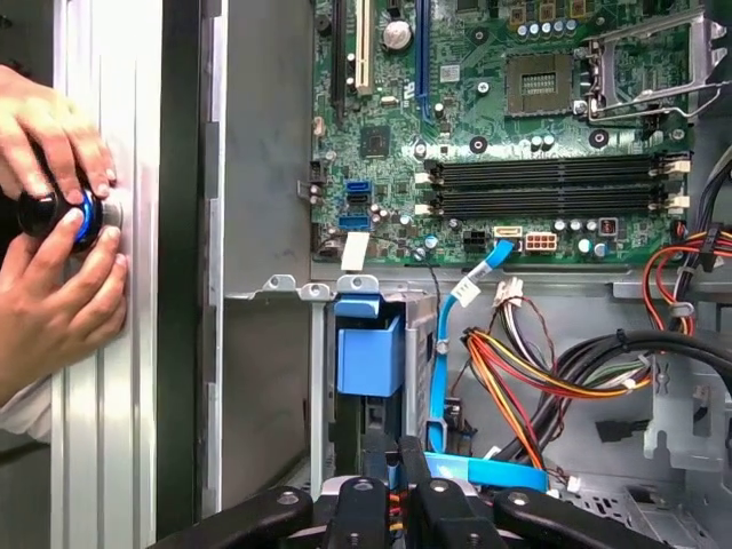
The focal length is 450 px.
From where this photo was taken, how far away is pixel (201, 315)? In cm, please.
18.5 cm
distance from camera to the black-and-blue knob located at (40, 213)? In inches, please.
14.2 in
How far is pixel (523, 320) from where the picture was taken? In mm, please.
305 mm
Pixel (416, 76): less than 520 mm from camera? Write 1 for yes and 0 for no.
1
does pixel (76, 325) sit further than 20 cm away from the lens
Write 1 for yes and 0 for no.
1
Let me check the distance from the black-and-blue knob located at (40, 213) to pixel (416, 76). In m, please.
0.315 m
